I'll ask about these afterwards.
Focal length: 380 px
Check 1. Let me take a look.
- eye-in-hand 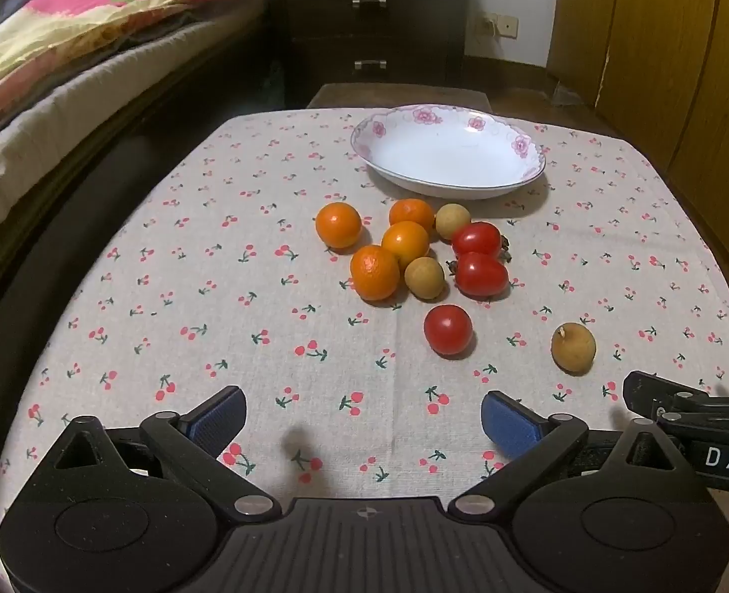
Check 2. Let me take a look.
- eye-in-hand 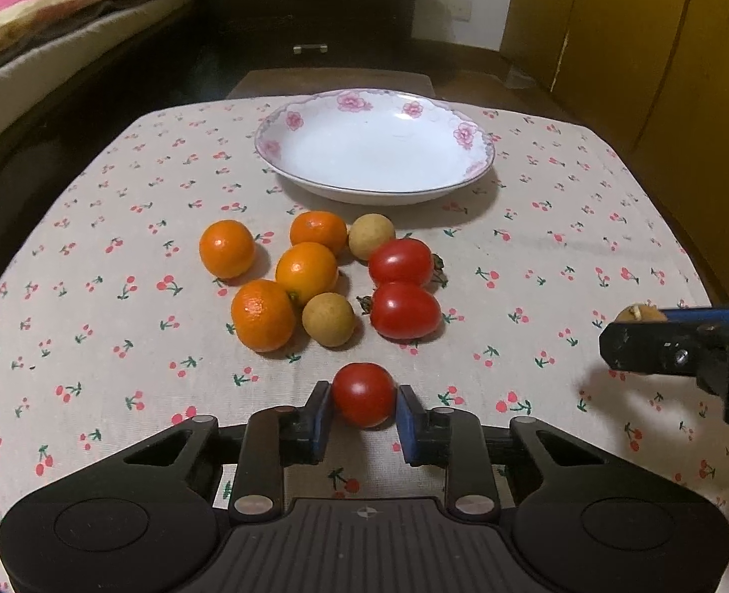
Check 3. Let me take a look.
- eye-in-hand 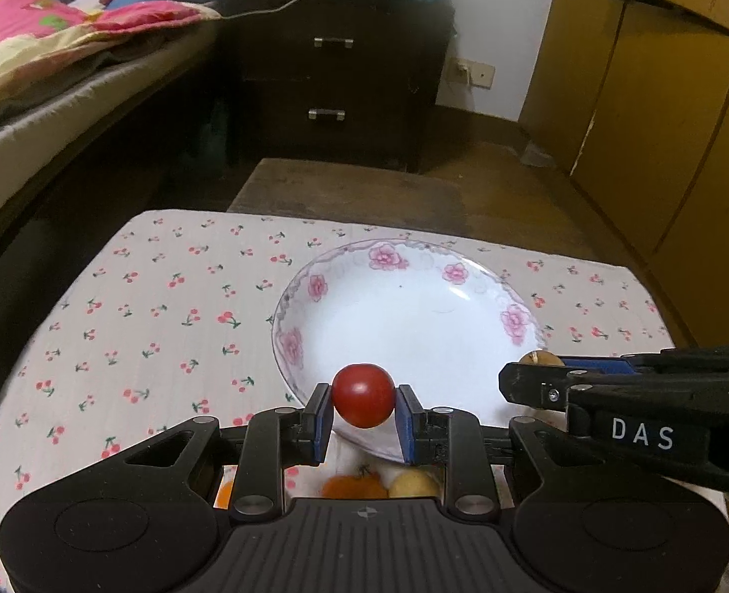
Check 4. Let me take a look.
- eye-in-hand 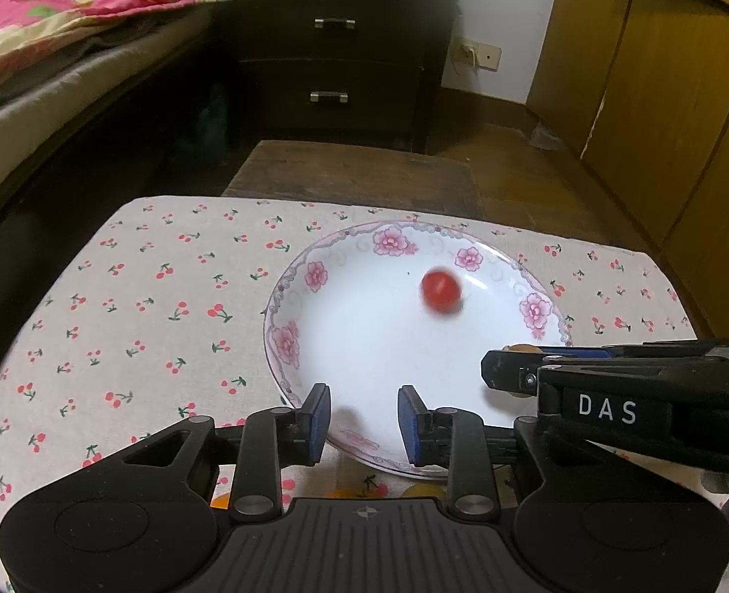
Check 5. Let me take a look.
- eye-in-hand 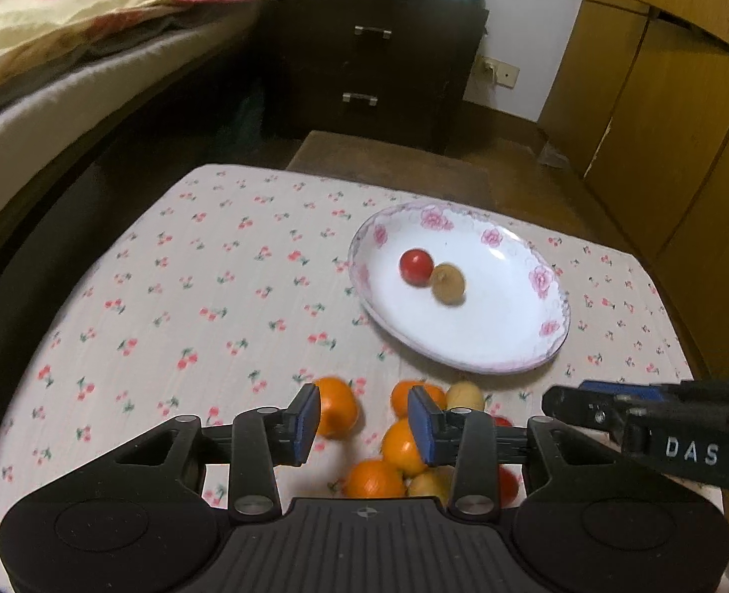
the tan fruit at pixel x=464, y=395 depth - 22.5 cm.
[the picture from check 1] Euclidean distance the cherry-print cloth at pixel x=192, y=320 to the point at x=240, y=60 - 73.1 cm.
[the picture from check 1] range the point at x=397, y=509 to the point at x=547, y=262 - 25.9 cm.
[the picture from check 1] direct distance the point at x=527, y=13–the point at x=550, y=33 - 13.1 cm.
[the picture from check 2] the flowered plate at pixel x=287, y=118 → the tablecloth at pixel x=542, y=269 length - 24.3 cm.
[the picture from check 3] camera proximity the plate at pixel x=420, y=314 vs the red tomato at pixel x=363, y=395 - The red tomato.
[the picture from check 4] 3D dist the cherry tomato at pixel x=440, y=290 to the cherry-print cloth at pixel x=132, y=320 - 21.7 cm.
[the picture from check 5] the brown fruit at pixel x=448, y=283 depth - 29.3 cm.
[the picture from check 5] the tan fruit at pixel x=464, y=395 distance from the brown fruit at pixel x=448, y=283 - 9.9 cm.
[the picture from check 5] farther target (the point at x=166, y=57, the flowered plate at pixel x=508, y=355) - The point at x=166, y=57.
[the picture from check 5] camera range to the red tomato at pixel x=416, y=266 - 29.7 cm.
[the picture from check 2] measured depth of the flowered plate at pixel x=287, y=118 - 30.1 cm.
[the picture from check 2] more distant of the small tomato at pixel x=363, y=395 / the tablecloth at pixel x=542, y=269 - The tablecloth.
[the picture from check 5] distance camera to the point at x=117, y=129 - 32.1 cm.
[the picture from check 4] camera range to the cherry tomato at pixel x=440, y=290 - 24.8 cm.
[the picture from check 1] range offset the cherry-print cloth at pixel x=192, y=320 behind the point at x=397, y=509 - 17.8 cm.
